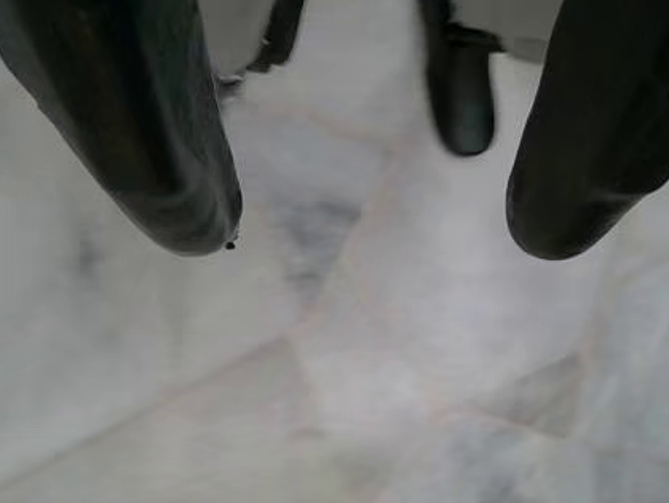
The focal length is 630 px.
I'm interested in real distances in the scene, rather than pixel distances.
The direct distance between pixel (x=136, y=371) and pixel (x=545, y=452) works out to 45 cm.
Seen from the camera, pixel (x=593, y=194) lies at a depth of 8 cm.
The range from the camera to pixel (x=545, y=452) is 69 cm.
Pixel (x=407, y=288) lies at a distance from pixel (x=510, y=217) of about 55 cm.
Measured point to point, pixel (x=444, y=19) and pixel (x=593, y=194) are 57 cm apart.
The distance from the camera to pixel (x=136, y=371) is 61 cm.
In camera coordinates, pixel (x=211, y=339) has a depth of 62 cm.
